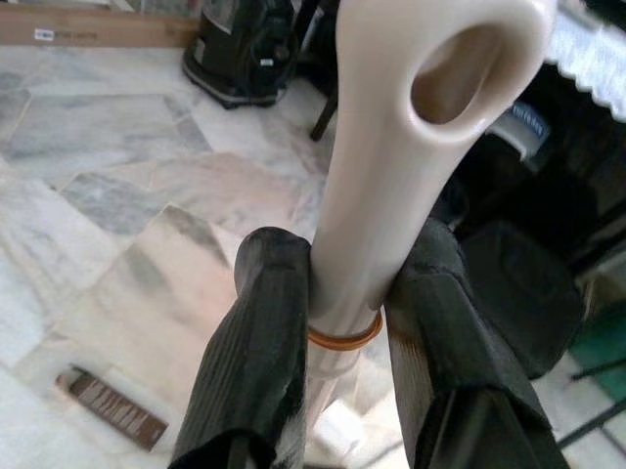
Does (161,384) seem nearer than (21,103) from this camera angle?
Yes

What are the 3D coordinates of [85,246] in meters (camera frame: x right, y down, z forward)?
(-0.516, 0.031, 0.886)

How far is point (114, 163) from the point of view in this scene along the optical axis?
41.92 inches

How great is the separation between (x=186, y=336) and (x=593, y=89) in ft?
3.882

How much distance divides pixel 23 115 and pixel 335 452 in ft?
3.677

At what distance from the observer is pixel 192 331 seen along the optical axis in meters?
0.865

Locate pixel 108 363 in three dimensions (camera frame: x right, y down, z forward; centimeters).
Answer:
(-39.9, 25.1, 75.9)

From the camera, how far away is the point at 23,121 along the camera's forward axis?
1.026 m

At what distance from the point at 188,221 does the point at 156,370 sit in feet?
1.307

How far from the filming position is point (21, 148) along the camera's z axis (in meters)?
0.973

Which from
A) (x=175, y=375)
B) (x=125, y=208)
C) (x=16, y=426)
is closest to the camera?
(x=16, y=426)

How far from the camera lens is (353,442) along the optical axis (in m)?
0.854

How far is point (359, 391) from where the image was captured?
945 mm

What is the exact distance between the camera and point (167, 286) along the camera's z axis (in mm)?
907

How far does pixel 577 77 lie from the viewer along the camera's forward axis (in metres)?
1.059

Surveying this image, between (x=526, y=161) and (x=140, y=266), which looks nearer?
(x=140, y=266)

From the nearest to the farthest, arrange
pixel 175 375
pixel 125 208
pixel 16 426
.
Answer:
1. pixel 16 426
2. pixel 175 375
3. pixel 125 208

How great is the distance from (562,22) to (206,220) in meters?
1.062

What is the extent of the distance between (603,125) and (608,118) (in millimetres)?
19

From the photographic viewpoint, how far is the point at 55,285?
31.86 inches

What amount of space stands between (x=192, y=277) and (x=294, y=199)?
45.7 cm

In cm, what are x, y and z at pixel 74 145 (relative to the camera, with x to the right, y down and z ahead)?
(-63.8, -23.0, 104.8)

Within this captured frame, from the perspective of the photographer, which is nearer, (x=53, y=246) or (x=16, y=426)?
(x=16, y=426)
